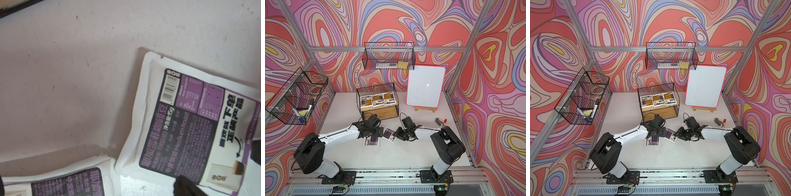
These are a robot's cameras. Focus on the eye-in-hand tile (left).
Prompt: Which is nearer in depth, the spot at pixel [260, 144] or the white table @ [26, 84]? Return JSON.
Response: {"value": "white table @ [26, 84]"}

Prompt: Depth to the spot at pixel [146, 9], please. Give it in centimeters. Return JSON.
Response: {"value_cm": 15.5}

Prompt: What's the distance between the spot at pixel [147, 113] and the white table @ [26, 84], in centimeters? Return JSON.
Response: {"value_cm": 10.3}

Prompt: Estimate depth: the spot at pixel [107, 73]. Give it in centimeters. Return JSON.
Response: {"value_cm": 14.7}

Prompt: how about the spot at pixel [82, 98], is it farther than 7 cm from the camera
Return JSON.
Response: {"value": true}

